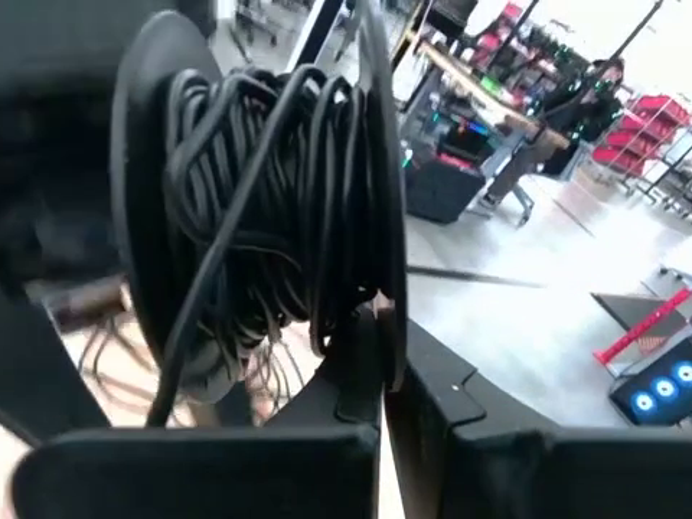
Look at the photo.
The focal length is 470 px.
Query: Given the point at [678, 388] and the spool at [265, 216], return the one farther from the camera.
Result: point at [678, 388]
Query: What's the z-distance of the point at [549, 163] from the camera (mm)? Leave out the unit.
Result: 3450
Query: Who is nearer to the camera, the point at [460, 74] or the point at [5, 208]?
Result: point at [5, 208]
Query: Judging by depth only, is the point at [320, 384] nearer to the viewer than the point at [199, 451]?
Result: no
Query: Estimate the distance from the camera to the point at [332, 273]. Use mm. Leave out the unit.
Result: 97
